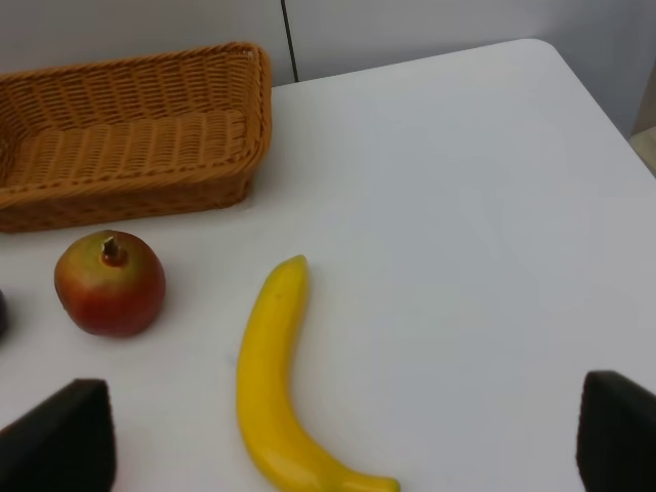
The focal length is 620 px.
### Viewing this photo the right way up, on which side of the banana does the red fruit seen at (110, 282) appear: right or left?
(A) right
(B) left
B

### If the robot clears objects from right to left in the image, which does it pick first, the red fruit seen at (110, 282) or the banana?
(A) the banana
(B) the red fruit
A

